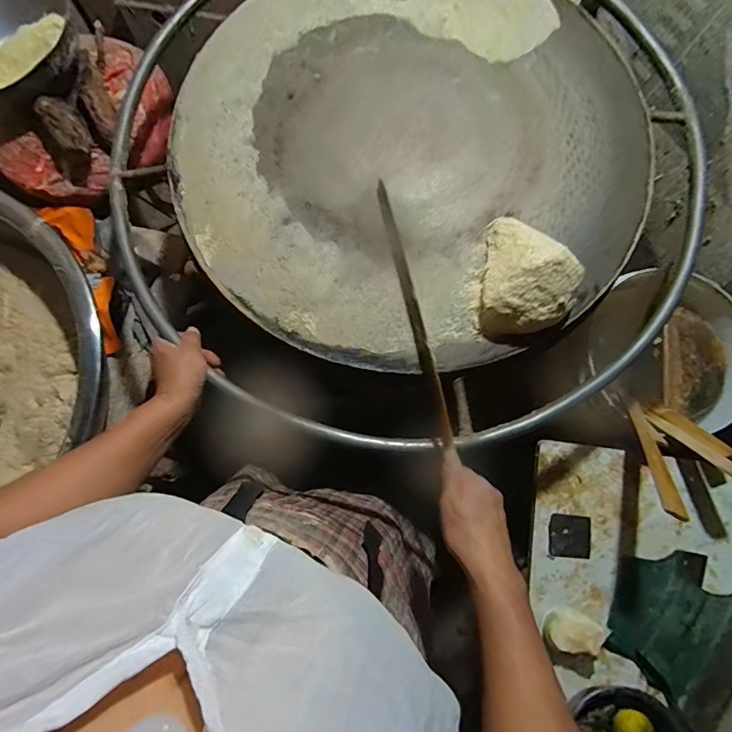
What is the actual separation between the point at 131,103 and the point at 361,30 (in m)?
0.352

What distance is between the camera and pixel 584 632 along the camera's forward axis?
0.600 metres

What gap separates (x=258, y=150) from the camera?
0.586 m

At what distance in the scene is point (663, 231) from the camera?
906 mm

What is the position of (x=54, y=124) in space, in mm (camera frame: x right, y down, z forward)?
(-496, -386, 694)

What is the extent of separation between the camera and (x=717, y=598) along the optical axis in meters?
0.622

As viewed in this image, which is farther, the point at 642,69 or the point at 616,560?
the point at 642,69

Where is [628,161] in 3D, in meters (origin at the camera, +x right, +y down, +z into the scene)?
(0.349, -0.272, 0.578)

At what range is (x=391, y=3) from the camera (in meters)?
0.630

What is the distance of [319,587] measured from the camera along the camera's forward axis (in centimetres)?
24.3

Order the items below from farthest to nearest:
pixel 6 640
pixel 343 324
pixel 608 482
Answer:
pixel 608 482 > pixel 343 324 > pixel 6 640

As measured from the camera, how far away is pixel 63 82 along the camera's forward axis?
2.476 ft

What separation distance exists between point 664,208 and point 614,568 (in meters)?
0.701

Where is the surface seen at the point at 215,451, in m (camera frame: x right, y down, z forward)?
(-0.293, 0.168, 0.851)

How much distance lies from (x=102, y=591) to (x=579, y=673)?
682 millimetres

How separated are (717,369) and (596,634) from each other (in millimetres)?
500

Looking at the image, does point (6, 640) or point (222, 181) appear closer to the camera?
point (6, 640)

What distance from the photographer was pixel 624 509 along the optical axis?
66.5 centimetres

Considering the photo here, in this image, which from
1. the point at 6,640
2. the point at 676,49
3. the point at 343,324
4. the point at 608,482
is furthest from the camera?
the point at 676,49

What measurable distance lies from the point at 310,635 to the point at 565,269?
439mm

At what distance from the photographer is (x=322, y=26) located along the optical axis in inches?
24.57

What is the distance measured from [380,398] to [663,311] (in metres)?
0.439

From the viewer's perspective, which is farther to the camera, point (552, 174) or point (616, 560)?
point (616, 560)
